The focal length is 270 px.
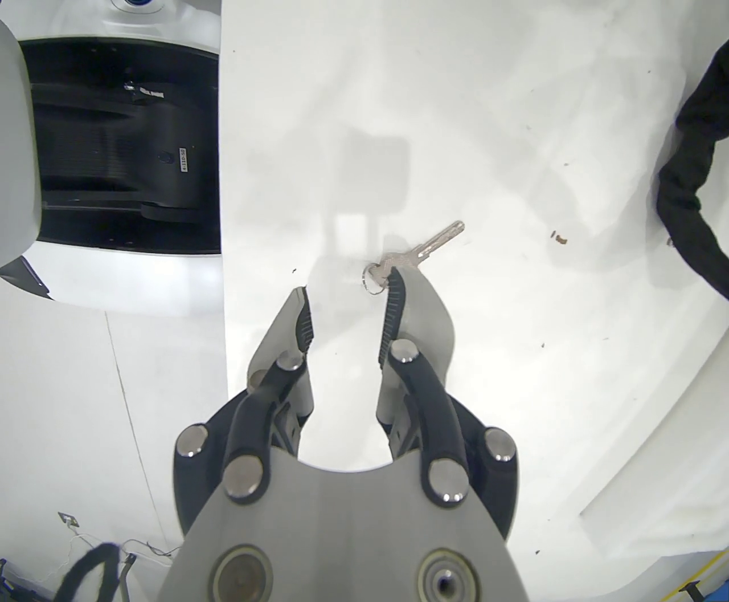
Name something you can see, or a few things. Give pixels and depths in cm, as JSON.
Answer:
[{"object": "key", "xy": [430, 245], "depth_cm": 17.1}]

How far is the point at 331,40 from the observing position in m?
0.133

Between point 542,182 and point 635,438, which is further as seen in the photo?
point 635,438

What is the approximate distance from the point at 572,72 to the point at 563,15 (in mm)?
28

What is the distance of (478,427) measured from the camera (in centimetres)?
7.3

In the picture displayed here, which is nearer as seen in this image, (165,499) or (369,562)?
(369,562)

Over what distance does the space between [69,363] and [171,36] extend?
50.03 inches

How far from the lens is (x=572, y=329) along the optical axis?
191mm

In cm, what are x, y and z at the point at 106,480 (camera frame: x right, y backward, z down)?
(-124.1, -124.5, 95.8)

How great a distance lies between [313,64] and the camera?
13.7cm

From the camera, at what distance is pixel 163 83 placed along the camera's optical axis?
16.27 inches

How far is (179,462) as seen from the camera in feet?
0.205

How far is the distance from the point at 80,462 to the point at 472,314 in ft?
6.402

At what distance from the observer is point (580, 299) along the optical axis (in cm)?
18.2

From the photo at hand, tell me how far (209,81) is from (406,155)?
1.377 feet

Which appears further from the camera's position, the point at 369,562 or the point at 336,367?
the point at 336,367

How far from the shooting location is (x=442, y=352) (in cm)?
9.5

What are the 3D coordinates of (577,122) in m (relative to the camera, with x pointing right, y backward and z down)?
(0.125, -0.142, -0.094)
